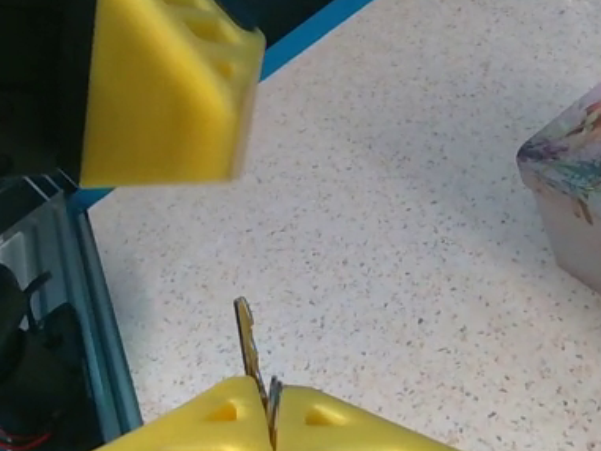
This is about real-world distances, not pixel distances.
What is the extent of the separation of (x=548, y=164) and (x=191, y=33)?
23.5 cm

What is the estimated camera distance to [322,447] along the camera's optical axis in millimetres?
73

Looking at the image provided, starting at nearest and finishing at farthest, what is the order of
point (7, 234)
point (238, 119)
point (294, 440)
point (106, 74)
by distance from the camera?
point (294, 440) → point (238, 119) → point (106, 74) → point (7, 234)

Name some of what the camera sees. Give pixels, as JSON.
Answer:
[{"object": "key", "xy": [253, 358]}]

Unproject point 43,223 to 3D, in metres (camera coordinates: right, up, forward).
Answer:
(-0.295, 0.003, 0.694)

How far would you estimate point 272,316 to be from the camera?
443 millimetres

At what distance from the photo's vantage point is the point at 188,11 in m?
0.12

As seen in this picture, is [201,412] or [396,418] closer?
[201,412]

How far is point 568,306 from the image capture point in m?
0.35

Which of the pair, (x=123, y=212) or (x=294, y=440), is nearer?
(x=294, y=440)

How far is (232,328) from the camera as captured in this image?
0.45m

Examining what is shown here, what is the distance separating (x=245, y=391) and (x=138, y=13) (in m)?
0.08

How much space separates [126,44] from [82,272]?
0.50 metres

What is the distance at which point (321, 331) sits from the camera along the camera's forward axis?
41.5cm

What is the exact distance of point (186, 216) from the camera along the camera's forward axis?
57.4cm

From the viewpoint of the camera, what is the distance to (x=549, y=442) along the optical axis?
0.31 meters

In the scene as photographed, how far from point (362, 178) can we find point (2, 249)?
44.6cm

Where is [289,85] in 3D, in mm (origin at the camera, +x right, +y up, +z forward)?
(-12, 147, 645)
